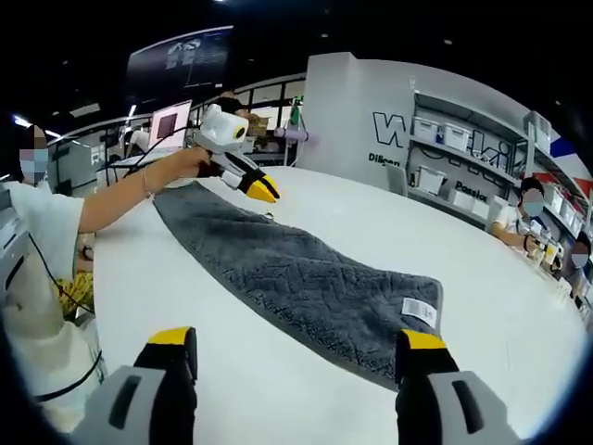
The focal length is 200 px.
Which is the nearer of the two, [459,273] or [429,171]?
[459,273]

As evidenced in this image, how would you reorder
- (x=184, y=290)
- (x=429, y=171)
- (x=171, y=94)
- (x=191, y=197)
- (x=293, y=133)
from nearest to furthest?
(x=184, y=290) → (x=191, y=197) → (x=171, y=94) → (x=429, y=171) → (x=293, y=133)

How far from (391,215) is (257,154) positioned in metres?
2.266

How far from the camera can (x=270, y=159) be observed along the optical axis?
2.619 metres

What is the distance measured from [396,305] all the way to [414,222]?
46.1 cm

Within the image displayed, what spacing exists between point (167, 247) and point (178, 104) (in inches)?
31.60

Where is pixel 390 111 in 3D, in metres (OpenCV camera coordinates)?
(1.267, -1.727, 2.020)

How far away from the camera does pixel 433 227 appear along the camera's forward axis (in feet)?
1.796

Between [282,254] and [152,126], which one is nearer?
[282,254]

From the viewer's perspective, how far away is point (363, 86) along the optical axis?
79.86 inches

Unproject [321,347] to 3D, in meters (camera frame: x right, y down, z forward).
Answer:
(0.022, 0.100, 0.160)

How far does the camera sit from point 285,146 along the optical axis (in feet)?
8.323

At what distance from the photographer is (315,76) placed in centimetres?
221.2

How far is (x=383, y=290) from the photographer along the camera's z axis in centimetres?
21.5

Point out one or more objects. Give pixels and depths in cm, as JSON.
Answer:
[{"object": "towel", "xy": [306, 278], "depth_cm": 21.7}]

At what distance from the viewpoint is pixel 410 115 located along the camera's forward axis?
1885 mm

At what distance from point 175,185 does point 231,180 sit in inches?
21.25

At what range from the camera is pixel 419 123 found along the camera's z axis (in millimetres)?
1498
